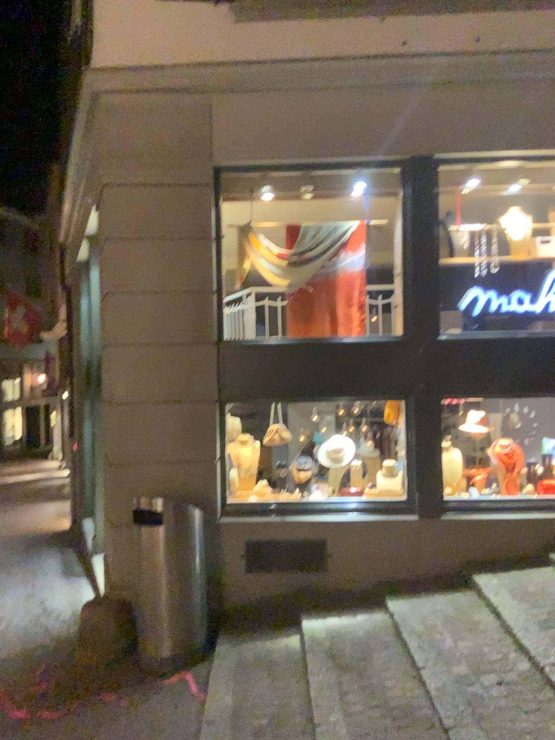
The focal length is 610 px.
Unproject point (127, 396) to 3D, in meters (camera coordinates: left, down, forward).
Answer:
(1.17, 0.27, 4.81)

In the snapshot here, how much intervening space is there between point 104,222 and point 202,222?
2.50ft

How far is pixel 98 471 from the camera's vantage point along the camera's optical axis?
4859 mm

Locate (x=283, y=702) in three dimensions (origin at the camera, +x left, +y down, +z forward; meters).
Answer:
(-0.04, 1.92, 3.47)

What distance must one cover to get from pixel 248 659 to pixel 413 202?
3596mm

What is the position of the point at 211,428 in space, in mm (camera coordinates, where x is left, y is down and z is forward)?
(516, 521, 4844)

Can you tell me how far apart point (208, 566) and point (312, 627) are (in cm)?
98

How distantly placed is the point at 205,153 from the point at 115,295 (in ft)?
4.33

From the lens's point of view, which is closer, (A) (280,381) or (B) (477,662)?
(B) (477,662)

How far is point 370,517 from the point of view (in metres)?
4.83

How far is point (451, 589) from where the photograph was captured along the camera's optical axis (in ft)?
15.5

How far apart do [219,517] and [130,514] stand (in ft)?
2.37

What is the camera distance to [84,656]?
14.4ft

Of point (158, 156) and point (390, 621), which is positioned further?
point (158, 156)

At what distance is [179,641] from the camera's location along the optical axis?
14.1 feet

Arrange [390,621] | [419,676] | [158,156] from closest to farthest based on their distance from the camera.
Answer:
[419,676] → [390,621] → [158,156]

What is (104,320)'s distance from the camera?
4.81 m

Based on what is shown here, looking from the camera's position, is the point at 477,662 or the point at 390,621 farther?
the point at 390,621

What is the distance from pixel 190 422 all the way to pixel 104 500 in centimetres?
91

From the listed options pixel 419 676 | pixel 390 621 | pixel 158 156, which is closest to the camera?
pixel 419 676

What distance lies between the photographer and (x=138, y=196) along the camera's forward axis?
4801mm

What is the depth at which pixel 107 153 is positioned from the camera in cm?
478

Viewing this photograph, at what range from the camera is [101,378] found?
191 inches
